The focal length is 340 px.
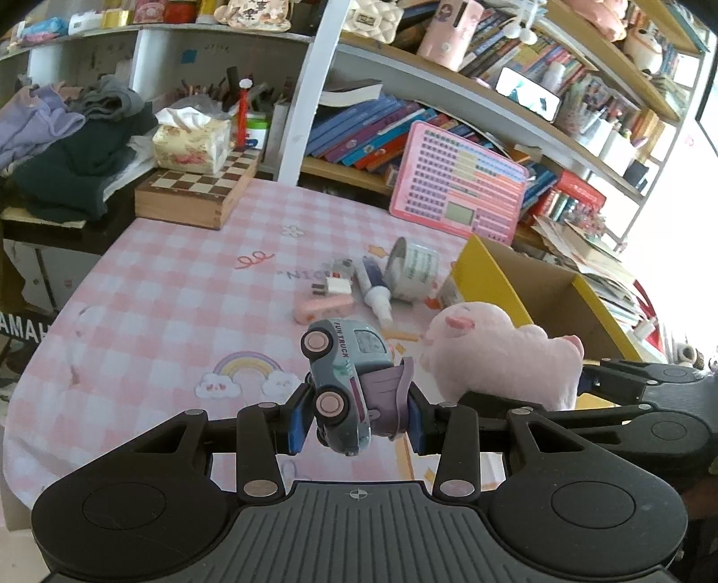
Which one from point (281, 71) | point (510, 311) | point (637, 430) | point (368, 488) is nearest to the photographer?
point (368, 488)

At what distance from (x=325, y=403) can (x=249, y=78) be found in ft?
2.75

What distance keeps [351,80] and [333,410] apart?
0.88 metres

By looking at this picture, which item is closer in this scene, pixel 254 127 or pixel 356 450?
pixel 356 450

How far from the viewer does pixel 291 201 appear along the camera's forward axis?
591mm

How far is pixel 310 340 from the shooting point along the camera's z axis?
0.14 metres

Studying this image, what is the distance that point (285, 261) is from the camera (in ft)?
1.47

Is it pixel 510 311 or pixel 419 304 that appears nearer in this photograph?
pixel 510 311

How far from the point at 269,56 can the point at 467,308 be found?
87.7 cm

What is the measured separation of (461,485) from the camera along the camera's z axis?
6.1 centimetres

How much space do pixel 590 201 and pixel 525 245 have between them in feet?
1.00

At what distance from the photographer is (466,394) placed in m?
0.18

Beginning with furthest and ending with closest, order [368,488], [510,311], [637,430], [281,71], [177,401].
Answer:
[281,71] > [510,311] > [177,401] > [637,430] > [368,488]

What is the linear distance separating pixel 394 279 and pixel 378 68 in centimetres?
65.0

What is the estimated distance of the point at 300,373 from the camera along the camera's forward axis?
32.1cm

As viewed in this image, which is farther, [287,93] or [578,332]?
[287,93]

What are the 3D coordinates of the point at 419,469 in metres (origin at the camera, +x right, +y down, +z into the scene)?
(0.054, 0.146, 0.279)

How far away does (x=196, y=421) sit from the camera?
8.4 cm

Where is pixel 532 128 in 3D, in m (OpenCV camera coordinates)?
(0.443, -0.465, 0.690)

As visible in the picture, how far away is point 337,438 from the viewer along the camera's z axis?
0.12m

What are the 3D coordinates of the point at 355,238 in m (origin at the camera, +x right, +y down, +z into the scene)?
(-0.008, -0.120, 0.557)

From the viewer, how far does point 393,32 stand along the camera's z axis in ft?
1.54

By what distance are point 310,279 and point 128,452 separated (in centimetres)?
38.1
